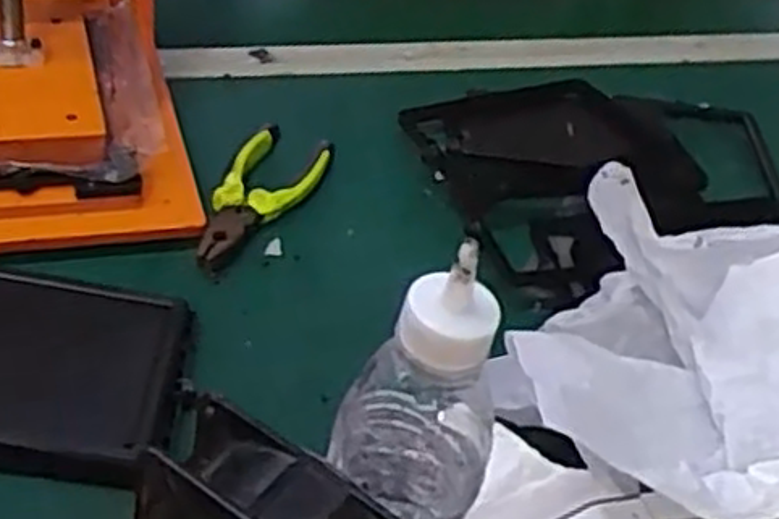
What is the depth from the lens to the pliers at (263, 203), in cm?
68.0
